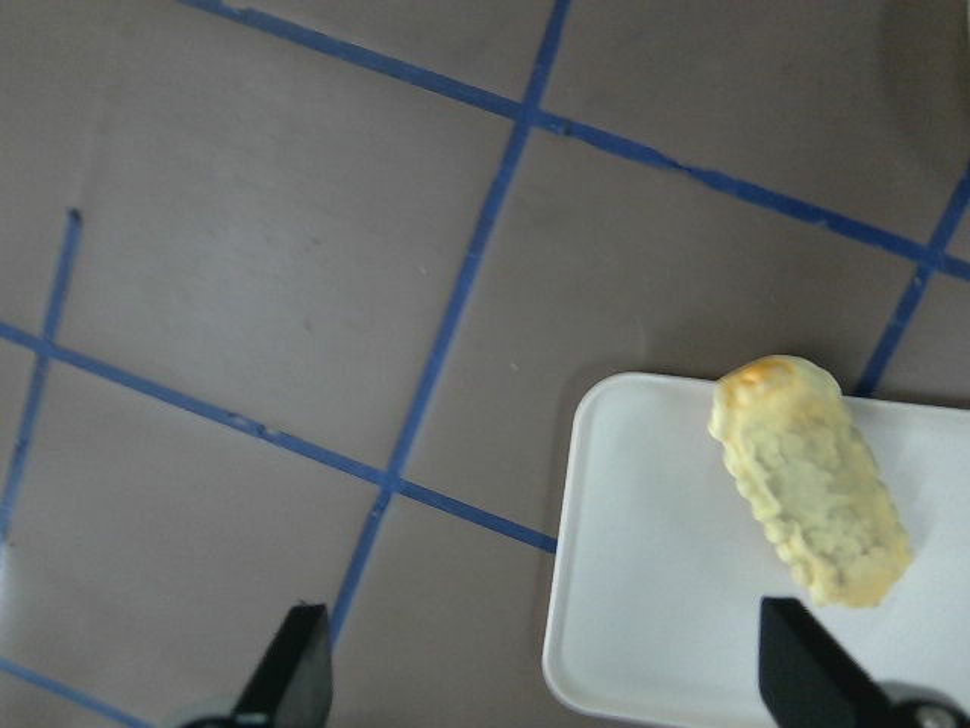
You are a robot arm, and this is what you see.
Input: For a two-finger grasp, how wide is the bread?
Options: 7 cm | 11 cm | 20 cm | 34 cm
Output: 7 cm
Input: Need to know how long the bread is before moving on.
Options: 27 cm | 15 cm
Output: 15 cm
Input: Camera distance of the bread?
Options: 146 cm | 36 cm | 58 cm | 92 cm
Output: 36 cm
Input: What is the distance between the camera and the plate?
Options: 24 cm | 43 cm
Output: 43 cm
